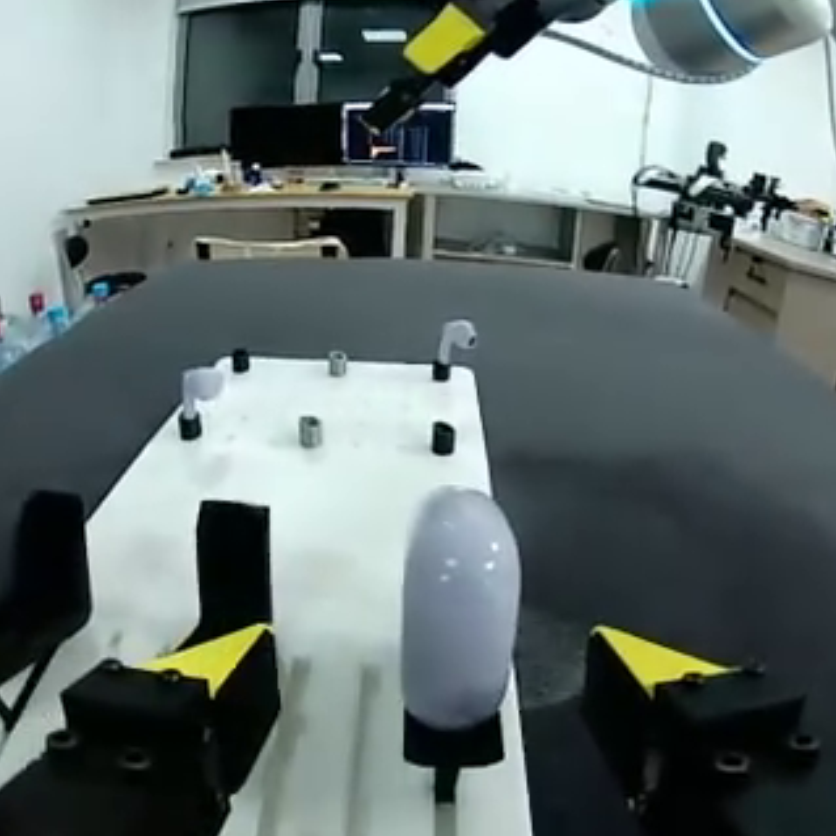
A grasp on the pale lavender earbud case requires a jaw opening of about 2 cm.
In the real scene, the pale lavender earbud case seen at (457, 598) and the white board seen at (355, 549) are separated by 10 cm, point to point.
